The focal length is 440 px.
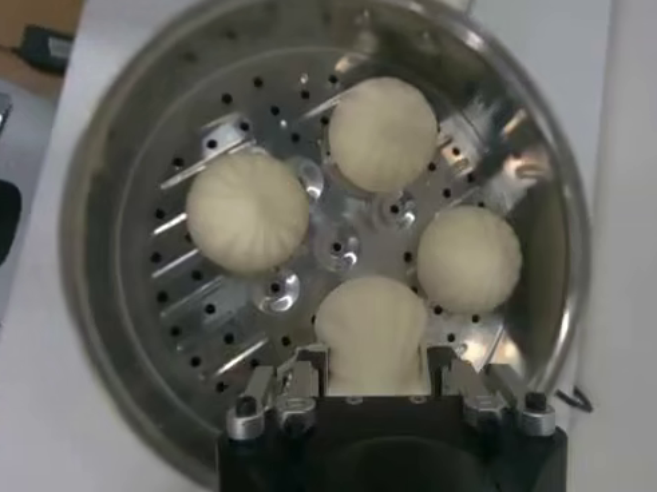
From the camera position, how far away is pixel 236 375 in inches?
11.12

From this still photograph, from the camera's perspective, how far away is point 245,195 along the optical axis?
0.246 m

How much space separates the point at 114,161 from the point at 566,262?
0.271 metres

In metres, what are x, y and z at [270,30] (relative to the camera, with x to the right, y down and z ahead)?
(-0.036, -0.136, 0.283)

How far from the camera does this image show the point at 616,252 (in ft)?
1.621

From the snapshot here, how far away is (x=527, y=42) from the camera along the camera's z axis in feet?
1.653

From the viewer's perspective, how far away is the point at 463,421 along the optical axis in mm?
146

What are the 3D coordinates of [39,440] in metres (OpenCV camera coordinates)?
(-0.251, 0.170, 0.399)

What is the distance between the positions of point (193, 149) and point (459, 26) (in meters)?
0.182

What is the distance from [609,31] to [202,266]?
1.821 feet

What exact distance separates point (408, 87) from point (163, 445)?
23.3 centimetres

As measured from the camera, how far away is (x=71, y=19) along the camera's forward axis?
3.823 ft

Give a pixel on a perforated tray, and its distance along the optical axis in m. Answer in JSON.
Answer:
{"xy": [212, 328], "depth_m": 0.283}

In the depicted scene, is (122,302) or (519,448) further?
(122,302)

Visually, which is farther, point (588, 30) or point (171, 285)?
point (588, 30)

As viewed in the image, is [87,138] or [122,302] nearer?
[87,138]

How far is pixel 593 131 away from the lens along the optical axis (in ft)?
1.643

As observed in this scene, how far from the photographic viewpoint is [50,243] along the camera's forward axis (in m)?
0.414
